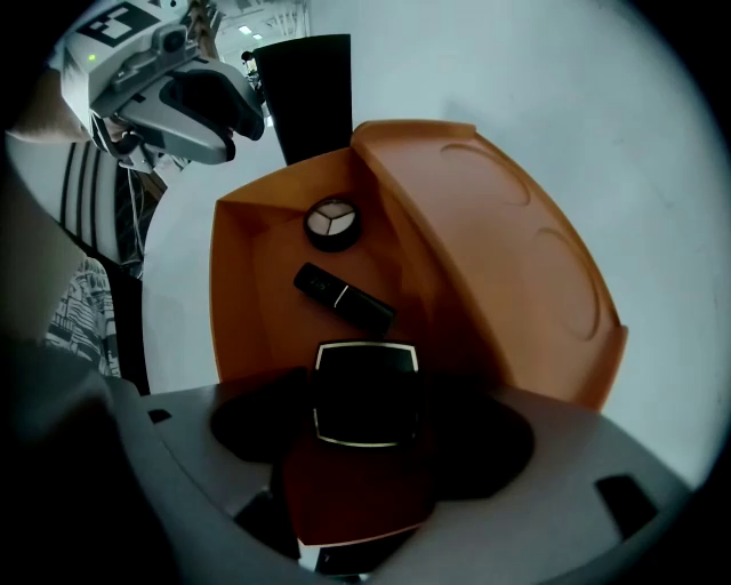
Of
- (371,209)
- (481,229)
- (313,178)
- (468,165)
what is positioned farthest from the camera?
(371,209)

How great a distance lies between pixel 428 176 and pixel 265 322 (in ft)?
0.53

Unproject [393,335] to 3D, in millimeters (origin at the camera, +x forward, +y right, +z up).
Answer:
(121, 20, -32)

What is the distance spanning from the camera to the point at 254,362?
3.73 inches

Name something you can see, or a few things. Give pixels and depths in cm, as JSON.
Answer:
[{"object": "round compact", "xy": [334, 223], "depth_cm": 13.8}, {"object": "black square compact", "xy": [366, 394], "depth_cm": 9.4}, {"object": "black lipstick tube", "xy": [344, 301], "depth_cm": 11.0}]

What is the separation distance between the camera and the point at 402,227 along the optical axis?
0.390 feet

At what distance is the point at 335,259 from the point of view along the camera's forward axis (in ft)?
0.47

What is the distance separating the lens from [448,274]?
79mm

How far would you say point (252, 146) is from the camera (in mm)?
245

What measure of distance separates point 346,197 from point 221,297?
139 mm

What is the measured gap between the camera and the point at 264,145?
24.2cm

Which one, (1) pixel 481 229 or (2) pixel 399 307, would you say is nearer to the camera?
(1) pixel 481 229

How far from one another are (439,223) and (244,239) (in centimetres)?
16.3

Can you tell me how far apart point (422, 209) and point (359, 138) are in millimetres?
86

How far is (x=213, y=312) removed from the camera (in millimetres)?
74

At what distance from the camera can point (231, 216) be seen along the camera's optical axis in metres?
0.12

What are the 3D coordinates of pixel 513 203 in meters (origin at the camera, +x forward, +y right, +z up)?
(0.092, 0.104, 0.061)

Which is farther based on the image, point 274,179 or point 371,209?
point 371,209
